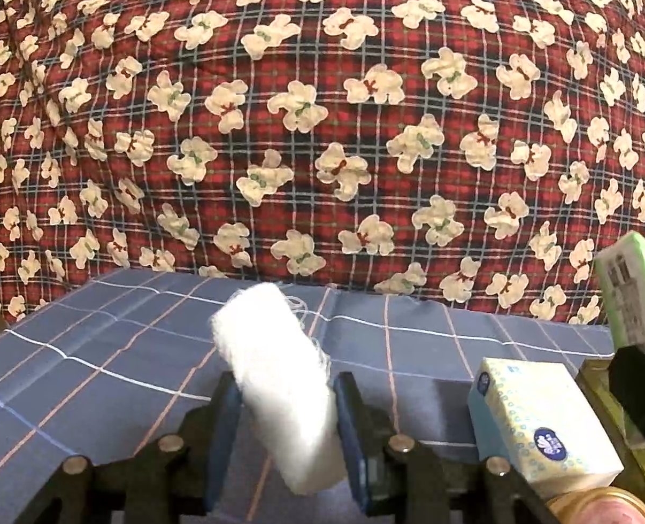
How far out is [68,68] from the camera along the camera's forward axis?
0.38 metres

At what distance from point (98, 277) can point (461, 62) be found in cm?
63.9

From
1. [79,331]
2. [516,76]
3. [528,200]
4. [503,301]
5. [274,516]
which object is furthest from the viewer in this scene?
[503,301]

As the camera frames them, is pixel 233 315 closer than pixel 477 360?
Yes

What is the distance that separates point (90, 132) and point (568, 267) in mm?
820

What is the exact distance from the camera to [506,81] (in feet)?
1.16

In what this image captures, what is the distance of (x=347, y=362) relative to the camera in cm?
30.8

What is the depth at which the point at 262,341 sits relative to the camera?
11.0 cm

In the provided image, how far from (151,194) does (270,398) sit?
1.475ft

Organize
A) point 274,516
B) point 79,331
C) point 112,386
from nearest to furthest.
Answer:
point 274,516 → point 112,386 → point 79,331

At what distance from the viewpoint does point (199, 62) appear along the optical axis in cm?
37.5

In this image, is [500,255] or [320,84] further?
[500,255]

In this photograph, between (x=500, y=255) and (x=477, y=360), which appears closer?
(x=477, y=360)

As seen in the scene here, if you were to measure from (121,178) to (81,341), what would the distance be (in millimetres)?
289

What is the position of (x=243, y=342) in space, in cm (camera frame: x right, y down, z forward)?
(-2.8, 2.8, 11.0)

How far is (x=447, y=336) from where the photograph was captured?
379 mm

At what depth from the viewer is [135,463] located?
58 mm

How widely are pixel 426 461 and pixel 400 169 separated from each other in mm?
388

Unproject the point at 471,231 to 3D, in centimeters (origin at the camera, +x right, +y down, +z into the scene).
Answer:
(21.3, -4.8, 43.3)

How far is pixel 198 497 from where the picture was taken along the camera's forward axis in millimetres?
54

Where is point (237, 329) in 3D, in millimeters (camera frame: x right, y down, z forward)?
(-30, 24, 112)

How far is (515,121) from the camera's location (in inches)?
14.70

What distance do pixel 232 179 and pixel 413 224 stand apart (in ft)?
0.83
